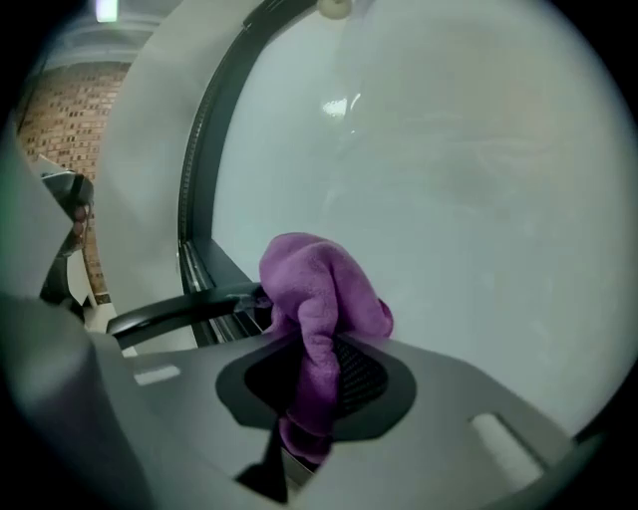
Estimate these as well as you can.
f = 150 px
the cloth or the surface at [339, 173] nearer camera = The cloth
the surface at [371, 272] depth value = 4.6in
